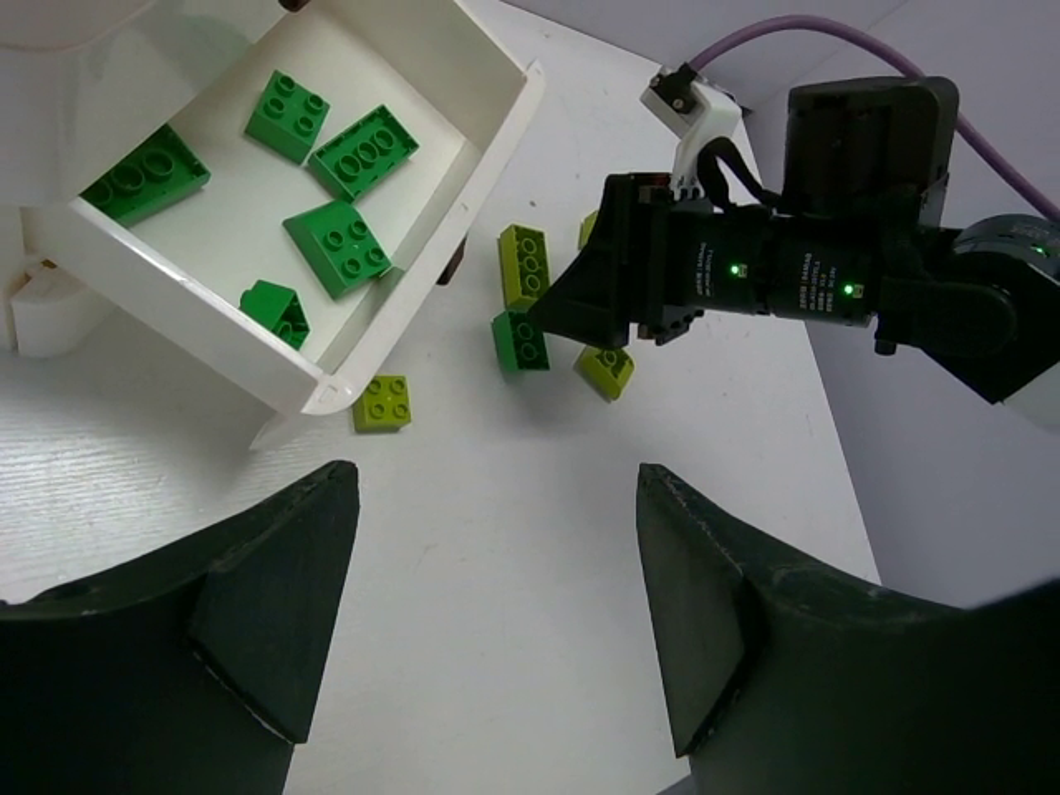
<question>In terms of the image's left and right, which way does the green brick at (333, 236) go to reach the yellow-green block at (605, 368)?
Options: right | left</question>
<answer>right</answer>
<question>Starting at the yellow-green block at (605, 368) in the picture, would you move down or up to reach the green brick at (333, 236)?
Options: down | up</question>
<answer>up</answer>
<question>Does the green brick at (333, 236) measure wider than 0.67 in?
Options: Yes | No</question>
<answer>Yes</answer>
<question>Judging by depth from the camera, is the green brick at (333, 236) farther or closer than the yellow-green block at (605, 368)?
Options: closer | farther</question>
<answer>closer</answer>
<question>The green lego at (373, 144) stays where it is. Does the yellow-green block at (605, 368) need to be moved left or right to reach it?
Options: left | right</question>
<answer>left</answer>
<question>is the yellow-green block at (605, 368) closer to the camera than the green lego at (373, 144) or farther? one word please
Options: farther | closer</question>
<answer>farther</answer>
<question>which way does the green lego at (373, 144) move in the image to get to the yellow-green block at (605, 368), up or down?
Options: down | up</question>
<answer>down</answer>
